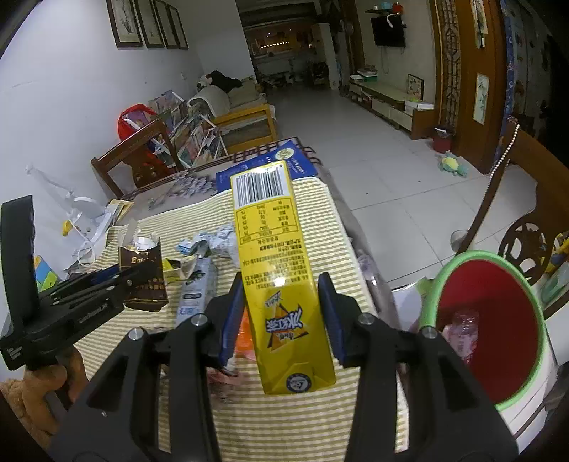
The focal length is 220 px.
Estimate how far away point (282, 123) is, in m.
2.915
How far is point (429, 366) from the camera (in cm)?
4.8
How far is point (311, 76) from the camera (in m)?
4.151
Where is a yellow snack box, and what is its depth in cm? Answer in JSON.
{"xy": [287, 323], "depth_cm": 9.7}
